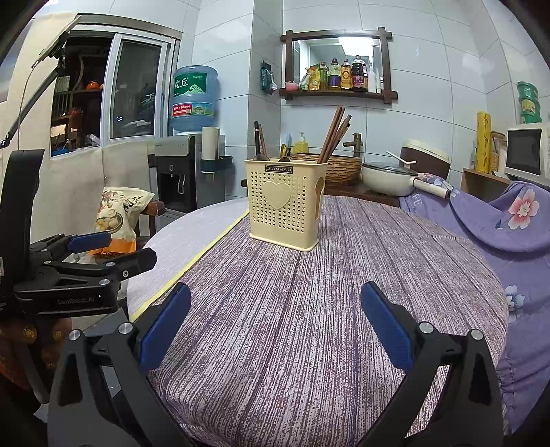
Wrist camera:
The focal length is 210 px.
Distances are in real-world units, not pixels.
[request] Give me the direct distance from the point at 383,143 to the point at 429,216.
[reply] roughly 25.4 inches
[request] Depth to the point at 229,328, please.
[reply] The camera is 8.2 inches from the point at 229,328.
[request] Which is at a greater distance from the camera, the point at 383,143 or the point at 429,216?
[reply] The point at 383,143, I'd say.
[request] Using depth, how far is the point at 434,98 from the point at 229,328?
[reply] The distance is about 59.8 inches.
